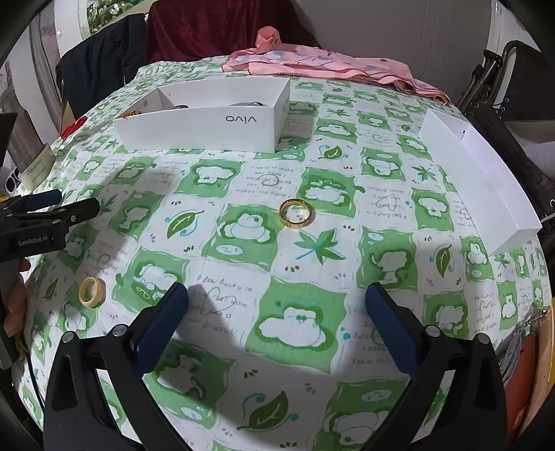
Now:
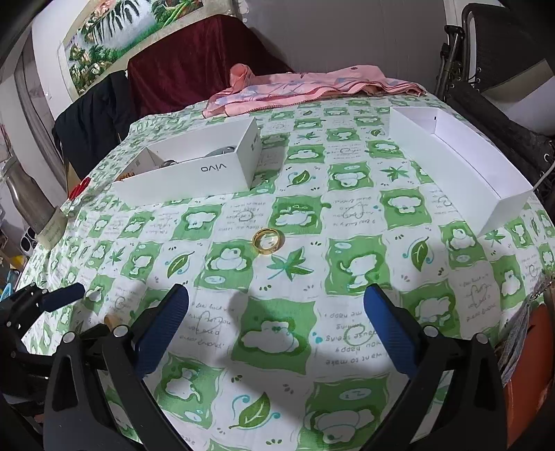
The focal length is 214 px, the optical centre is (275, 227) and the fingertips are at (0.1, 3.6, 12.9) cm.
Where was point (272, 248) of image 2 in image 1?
[301, 222]
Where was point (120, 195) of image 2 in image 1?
[119, 135]
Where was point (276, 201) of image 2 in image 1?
[306, 171]
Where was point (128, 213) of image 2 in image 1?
[125, 156]
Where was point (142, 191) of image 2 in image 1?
[145, 133]
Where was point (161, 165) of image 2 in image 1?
[172, 109]
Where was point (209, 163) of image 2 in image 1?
[236, 113]
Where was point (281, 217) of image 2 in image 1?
[312, 189]
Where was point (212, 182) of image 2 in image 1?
[234, 135]
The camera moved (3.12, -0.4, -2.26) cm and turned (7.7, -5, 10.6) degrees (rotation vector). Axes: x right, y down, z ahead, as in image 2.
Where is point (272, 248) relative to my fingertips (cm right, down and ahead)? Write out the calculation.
In image 1: (301, 222)
Lens distortion: small
Without the rotation = (301, 222) rotated by (-7.7, 5, -10.6) degrees = (322, 244)
Shift in x = 322 - 272 = 50 px
Pixels from centre = 322 - 275 = 47 px
Depth = (focal length × move right - pixels from centre × move ahead) / shift = (214 × 3.12 - 47 × (-2.26)) / 50 = (667.68 - (-106.22)) / 50 = 773.9 / 50 = 15.5 cm
Right of the camera = (x - centre x) × depth / focal length = (272 - 275) × 15.5 / 214 = -0.2 cm
Down from the camera = (y - centre y) × depth / focal length = (248 - 227) × 15.5 / 214 = 1.5 cm
From the fingertips = (right, down, depth) - fingertips = (-0.2, 1.5, 15.5) - (0.1, 3.6, 12.9) = (-0.3, -2.1, 2.6) cm
Is that point where the fingertips would close? no
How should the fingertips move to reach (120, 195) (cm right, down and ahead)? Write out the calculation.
In image 1: (119, 135)
Lens distortion: too large to triangulate
Estimated depth ≈ 22.9 cm
Right of the camera ≈ -20.8 cm
Down from the camera ≈ -4.3 cm
From the fingertips = (right, down, depth) - fingertips = (-20.8, -4.3, 22.9) - (0.1, 3.6, 12.9) = (-20.9, -7.9, 10.0) cm
Is that point where the fingertips would close? no
